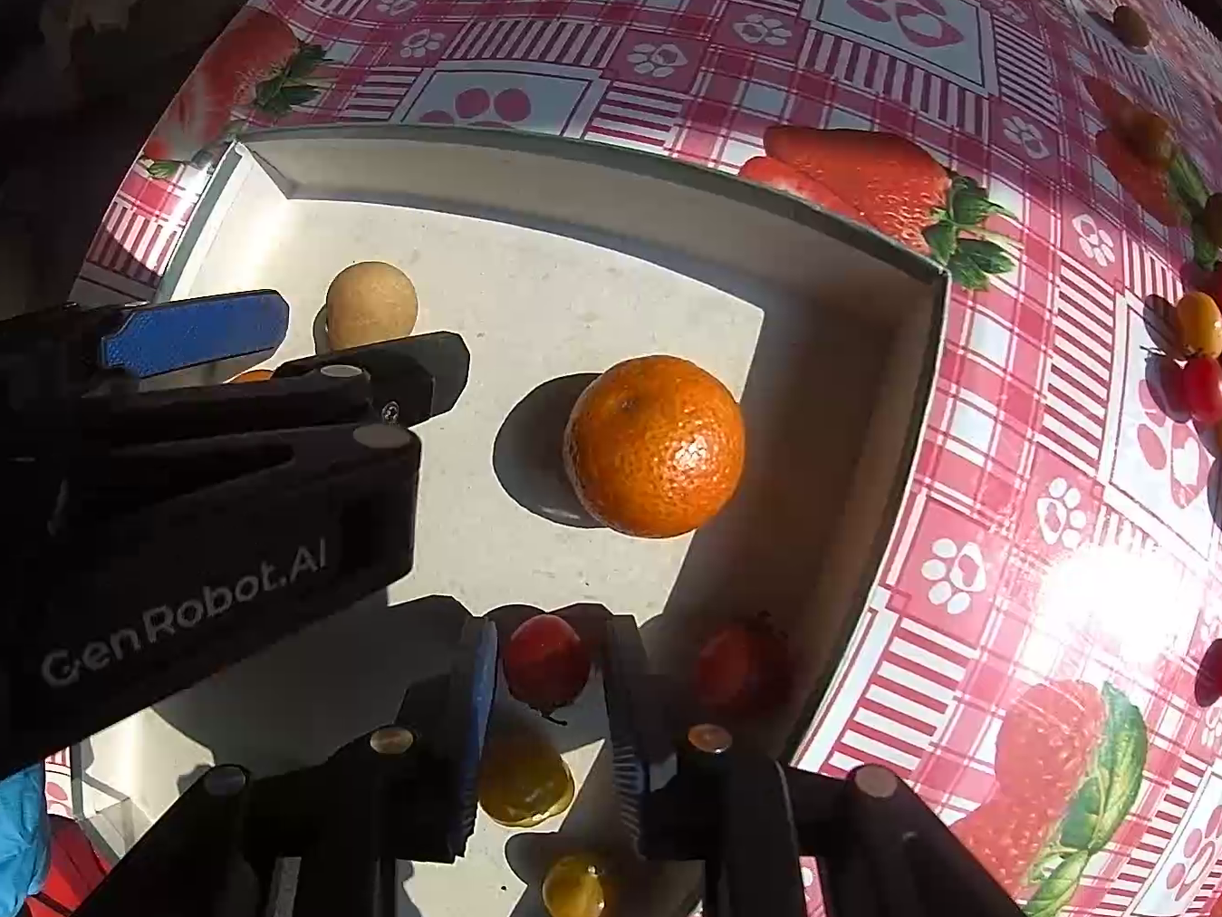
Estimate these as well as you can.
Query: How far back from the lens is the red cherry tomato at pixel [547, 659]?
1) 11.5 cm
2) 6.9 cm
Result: 1
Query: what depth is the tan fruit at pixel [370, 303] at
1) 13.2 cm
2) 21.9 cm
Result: 1
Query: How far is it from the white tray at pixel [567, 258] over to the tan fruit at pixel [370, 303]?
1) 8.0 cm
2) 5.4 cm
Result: 2
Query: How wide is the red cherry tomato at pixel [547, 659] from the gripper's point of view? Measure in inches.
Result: 0.8 in
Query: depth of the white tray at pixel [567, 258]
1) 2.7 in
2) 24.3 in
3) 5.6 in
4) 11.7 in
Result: 3
